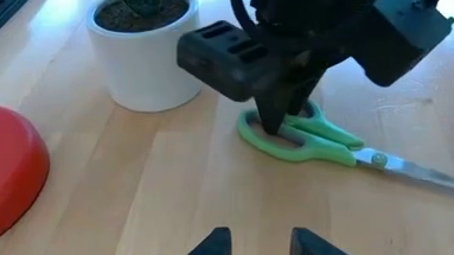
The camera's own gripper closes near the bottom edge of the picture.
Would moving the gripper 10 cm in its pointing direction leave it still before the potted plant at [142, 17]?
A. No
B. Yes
B
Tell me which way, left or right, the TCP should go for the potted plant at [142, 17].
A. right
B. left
B
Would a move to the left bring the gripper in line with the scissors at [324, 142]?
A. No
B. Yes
A
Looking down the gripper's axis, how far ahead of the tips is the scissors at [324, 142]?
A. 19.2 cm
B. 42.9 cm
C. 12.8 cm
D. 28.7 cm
A
